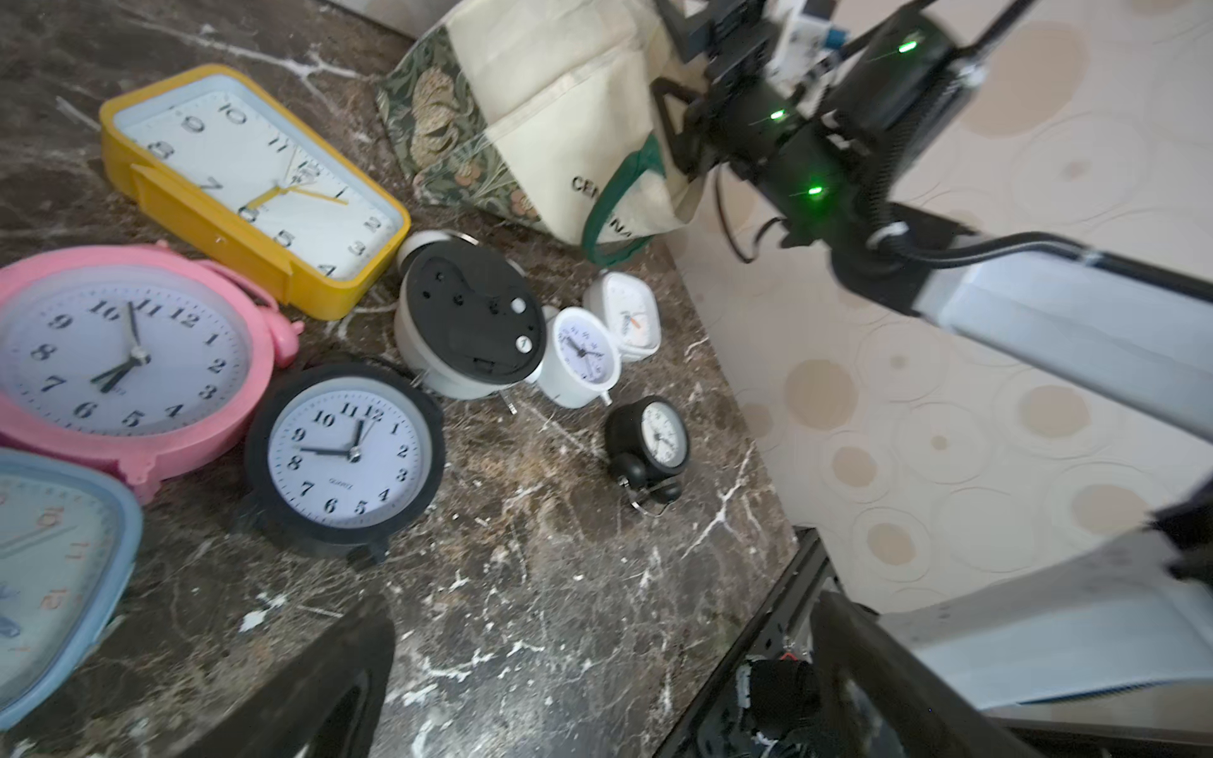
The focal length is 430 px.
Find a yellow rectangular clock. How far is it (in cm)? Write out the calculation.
Pixel: (256, 191)
Edges: (196, 247), (297, 119)
Size in the image = √((297 − 196)² + (247 − 119)²) = 163 px
Actual size ≈ 11.0 cm
Depth = focal length × actual size ÷ size in the image = 430 × 11.0 ÷ 163 = 29.0 cm
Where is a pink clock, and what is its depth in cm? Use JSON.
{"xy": [126, 358], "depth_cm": 20.7}
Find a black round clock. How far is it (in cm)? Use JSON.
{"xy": [344, 451], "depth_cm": 25.3}
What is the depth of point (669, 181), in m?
0.371
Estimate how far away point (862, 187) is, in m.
0.281
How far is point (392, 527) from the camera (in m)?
0.244
